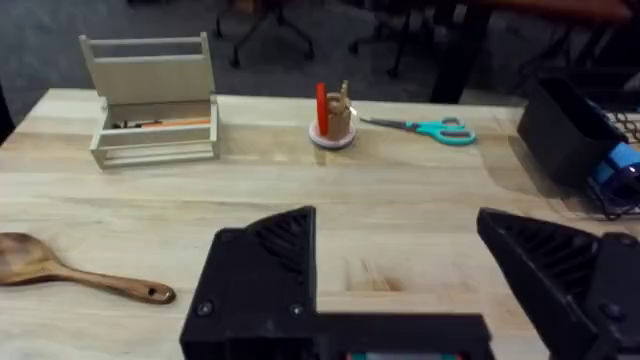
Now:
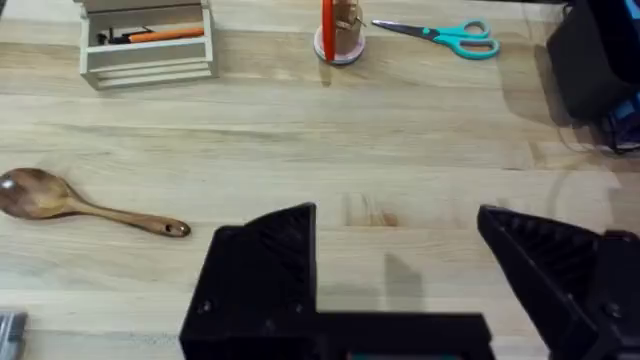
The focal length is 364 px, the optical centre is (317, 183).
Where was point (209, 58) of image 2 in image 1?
[213, 139]
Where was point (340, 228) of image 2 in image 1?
[341, 293]
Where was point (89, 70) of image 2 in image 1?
[99, 147]
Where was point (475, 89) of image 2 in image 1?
[460, 168]
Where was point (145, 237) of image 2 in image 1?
[124, 305]
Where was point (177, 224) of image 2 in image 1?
[162, 289]
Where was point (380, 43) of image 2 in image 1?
[369, 134]
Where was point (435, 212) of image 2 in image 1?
[441, 276]
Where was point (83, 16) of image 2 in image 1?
[103, 108]
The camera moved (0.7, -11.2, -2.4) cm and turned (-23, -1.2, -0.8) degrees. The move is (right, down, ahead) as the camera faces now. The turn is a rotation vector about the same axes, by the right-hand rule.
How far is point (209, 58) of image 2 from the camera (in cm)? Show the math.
In image 1: (213, 139)
Lens distortion: small
Without the rotation = (213, 139) rotated by (23, 1.2, 0.8) degrees = (209, -27)
Disparity in y = -27 - 58 = -85 px
Pixels from centre = -27 - 183 = -210 px
Depth = (focal length * move down - pixels from centre * move ahead) / disparity = (364 * (-11.2) - (-210) * (-2.4)) / (-85) = (-4076.8 - 504) / (-85) = -4580.8 / (-85) = 53.9 cm
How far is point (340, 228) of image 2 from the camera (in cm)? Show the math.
In image 1: (341, 293)
Lens distortion: small
Without the rotation = (341, 293) rotated by (23, 1.2, 0.8) degrees = (347, 144)
Disparity in y = 144 - 228 = -84 px
Pixels from centre = 144 - 183 = -39 px
Depth = (focal length * move down - pixels from centre * move ahead) / disparity = (364 * (-11.2) - (-39) * (-2.4)) / (-84) = (-4076.8 - 93.6) / (-84) = -4170.4 / (-84) = 49.6 cm
